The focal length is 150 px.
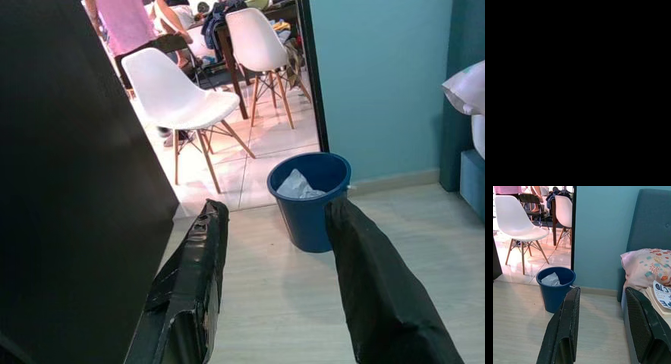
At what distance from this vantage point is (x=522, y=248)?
5.018 ft

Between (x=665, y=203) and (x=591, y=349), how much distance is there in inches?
40.62

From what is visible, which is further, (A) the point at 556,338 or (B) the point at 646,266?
(B) the point at 646,266

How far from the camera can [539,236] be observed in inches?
60.18

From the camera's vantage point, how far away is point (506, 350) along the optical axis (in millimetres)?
896

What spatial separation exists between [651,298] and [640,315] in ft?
2.356

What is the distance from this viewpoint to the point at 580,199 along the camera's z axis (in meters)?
1.034

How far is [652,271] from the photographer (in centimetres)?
78.5

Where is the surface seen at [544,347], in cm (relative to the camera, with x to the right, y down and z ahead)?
(-1.6, 3.2, 6.7)

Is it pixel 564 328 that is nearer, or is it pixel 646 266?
pixel 564 328

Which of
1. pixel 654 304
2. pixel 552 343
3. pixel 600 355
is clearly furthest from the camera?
pixel 600 355

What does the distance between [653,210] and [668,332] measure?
1087 mm

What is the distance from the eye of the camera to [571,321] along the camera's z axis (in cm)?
7.6

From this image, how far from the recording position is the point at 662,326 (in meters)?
0.072

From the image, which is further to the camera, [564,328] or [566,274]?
[566,274]

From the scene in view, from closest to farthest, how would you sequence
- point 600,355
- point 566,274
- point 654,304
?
1. point 654,304
2. point 600,355
3. point 566,274

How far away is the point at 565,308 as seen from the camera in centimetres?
8.4

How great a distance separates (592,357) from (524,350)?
40.1 cm

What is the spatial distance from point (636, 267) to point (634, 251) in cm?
19.5

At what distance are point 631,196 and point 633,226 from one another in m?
0.191

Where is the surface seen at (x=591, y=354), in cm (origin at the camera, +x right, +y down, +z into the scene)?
(5.9, 47.0, 88.8)

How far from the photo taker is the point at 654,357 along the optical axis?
71mm

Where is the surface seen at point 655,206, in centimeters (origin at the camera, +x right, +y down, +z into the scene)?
(47.8, -44.7, 94.7)
